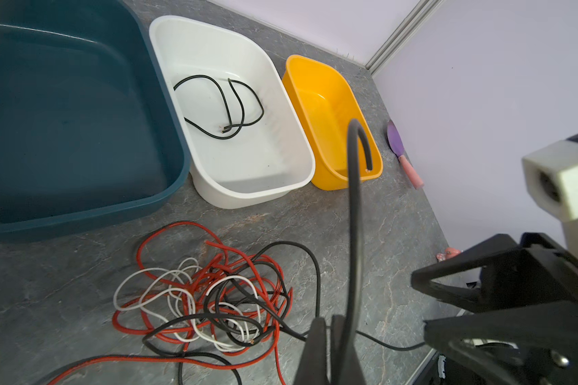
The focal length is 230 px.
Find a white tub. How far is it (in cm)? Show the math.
Position in the image: (245, 170)
Edge pixels: (210, 24), (263, 201)
Span in pixels = √((263 − 210)² + (201 − 24)²) = 185 px
Real span ≈ 25.1 cm
Distance from the camera = focal length × real span ÷ span in pixels = 230 × 25.1 ÷ 185 = 31.2 cm
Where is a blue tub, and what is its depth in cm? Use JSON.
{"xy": [91, 156], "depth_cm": 23.6}
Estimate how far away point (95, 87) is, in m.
0.26
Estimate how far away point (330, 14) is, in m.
0.59
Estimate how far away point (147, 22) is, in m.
0.34
